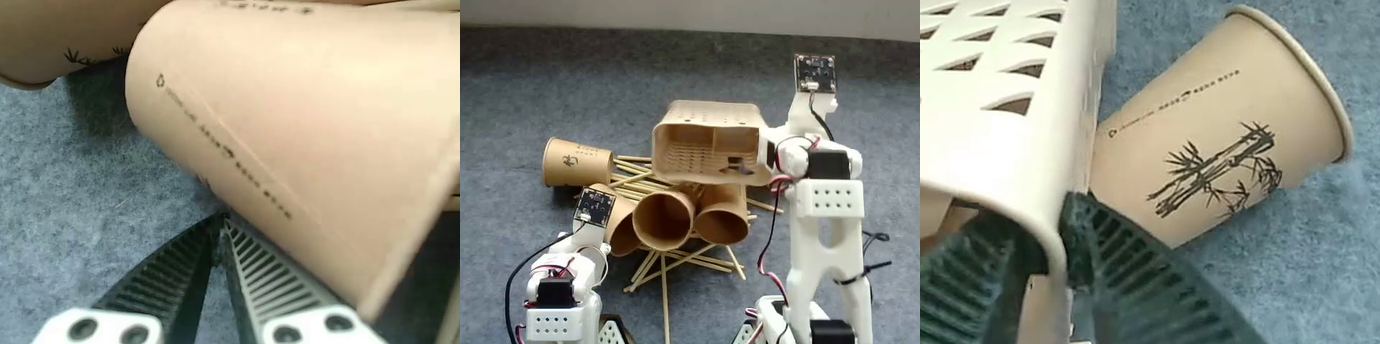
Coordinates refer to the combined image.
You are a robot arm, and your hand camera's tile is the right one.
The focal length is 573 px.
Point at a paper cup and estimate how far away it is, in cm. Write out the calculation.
Pixel: (1221, 130)
Edges: (1158, 75), (1265, 197)
Size in the image = √((1265 - 1158)² + (197 - 75)²) = 162 px
Actual size ≈ 6.4 cm
Distance from the camera = focal length × actual size / size in the image = 573 × 6.4 / 162 = 22.6 cm
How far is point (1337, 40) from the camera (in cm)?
27.5
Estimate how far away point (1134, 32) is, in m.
0.28
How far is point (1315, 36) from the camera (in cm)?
27.6
